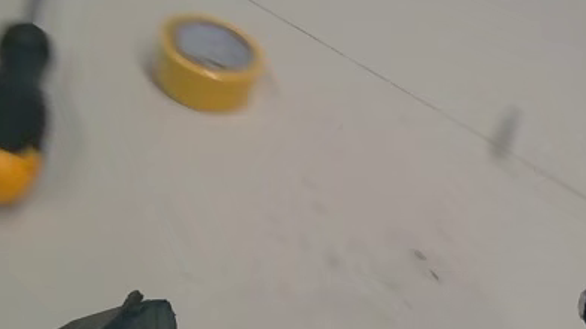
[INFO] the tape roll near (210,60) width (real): 4cm
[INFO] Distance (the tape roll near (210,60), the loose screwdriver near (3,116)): 10cm
